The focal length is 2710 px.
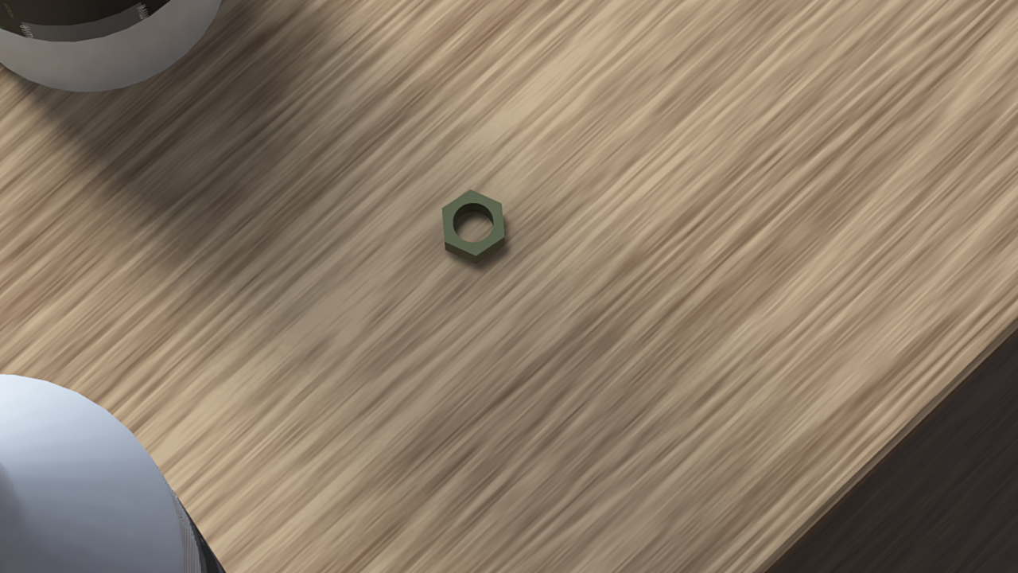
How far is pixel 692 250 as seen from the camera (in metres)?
0.729

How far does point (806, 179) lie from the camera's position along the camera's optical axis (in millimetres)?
734

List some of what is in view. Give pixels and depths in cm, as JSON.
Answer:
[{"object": "nut", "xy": [470, 205], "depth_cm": 72.6}]

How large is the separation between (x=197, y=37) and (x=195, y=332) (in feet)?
0.270

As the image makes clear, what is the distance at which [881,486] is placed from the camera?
143.7 cm

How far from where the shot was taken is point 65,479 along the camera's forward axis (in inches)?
19.26

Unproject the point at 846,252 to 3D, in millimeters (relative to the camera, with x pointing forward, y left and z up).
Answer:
(729, -91, 9)

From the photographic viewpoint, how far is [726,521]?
0.710m

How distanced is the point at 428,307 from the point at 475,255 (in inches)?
0.77

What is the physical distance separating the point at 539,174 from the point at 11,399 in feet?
0.831

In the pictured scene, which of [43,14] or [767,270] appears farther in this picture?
[767,270]

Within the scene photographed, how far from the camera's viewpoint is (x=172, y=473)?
713mm

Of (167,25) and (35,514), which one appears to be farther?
(167,25)

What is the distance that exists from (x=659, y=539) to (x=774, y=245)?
0.086 meters

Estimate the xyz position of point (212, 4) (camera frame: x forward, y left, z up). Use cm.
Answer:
(73.8, 8.1, 7.7)

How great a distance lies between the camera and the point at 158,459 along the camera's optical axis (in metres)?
0.714

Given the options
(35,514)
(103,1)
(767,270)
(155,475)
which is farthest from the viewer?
(767,270)

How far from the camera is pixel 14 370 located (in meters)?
0.720
